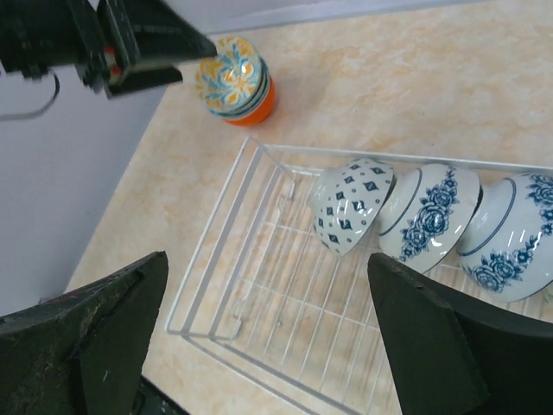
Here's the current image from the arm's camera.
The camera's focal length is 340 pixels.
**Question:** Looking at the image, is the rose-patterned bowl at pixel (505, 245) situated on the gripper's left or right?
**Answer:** right

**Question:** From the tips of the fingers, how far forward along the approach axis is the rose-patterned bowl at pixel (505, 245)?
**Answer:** 6.0 centimetres

